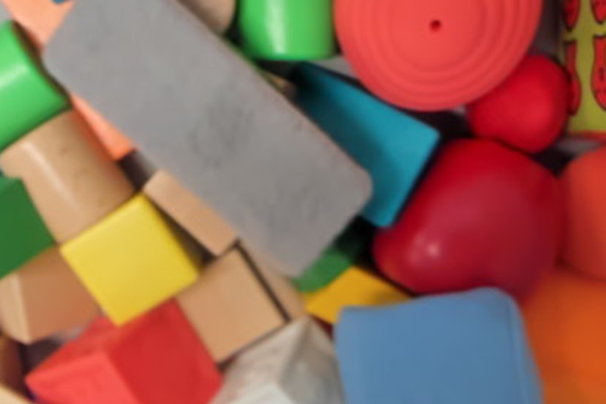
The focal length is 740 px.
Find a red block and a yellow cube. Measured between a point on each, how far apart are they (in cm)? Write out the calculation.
Red block: at (131, 384), depth ≈ 31.8 cm
Yellow cube: at (131, 260), depth ≈ 32.4 cm
Difference in the image plane ≈ 5.4 cm
Depth difference = 32.4 - 31.8 = 0.6 cm
Distance = √(difference in the image plane² + depth difference²) = √(5.4² + 0.6²) = 5.4 cm
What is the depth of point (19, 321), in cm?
35.0
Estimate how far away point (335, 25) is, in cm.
30.3
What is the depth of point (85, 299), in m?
0.366
